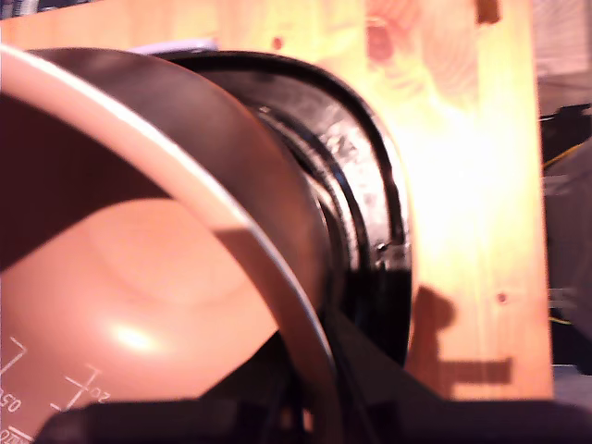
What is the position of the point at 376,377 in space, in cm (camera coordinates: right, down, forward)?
(1.6, 3.3, 8.7)

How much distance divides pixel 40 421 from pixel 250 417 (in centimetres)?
13.6

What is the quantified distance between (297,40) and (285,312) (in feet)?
1.163

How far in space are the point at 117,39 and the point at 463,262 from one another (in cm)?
39.9

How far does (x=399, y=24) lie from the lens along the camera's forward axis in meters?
0.370

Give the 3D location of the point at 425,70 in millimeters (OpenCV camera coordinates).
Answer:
(108, -129, 362)

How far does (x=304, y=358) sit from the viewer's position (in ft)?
0.306

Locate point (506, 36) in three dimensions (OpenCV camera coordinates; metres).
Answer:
(0.172, -0.153, 0.350)

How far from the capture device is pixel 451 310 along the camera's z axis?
0.350 m

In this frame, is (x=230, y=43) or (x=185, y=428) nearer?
(x=185, y=428)

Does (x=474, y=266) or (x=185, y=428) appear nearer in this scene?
(x=185, y=428)

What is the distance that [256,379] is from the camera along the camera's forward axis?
0.287ft

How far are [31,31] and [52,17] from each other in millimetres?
29

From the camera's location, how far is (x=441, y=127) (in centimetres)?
35.7

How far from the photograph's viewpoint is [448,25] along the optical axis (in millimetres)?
360

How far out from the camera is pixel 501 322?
342 millimetres

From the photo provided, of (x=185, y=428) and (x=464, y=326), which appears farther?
(x=464, y=326)

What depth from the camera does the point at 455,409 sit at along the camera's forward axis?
5.6 centimetres

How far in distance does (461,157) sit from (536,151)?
0.057m

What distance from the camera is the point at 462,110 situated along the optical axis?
354 mm

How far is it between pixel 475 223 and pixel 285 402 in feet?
0.989
